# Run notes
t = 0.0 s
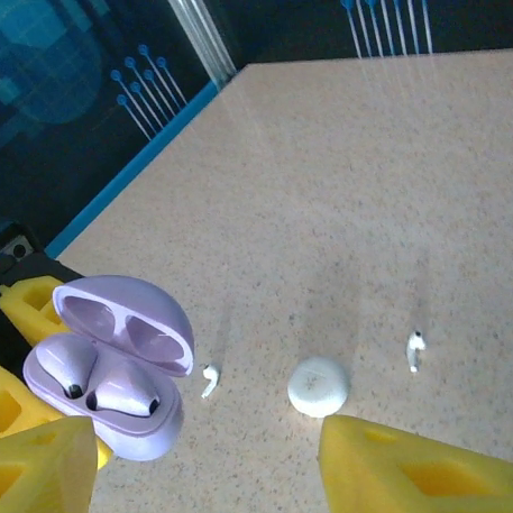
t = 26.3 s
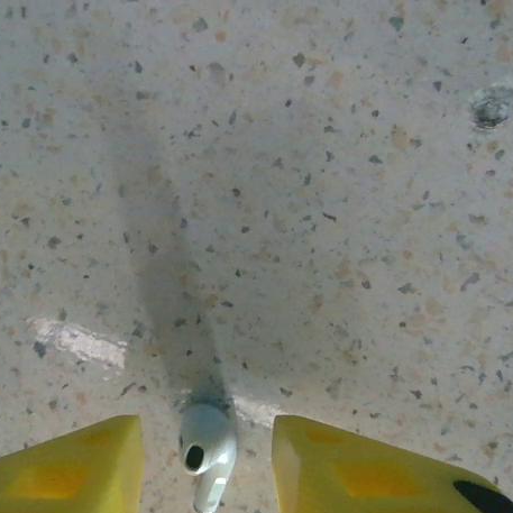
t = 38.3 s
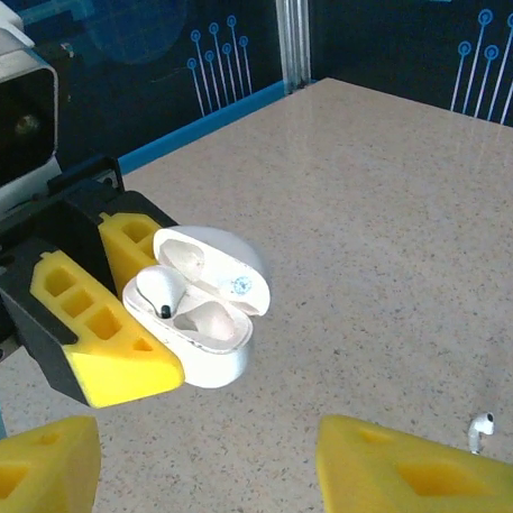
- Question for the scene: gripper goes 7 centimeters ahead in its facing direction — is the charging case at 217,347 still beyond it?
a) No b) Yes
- a
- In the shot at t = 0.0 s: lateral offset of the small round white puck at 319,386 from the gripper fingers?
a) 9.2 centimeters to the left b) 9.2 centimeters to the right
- b
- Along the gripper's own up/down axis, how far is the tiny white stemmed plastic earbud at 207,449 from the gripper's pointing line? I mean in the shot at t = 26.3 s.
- 0.8 centimeters down
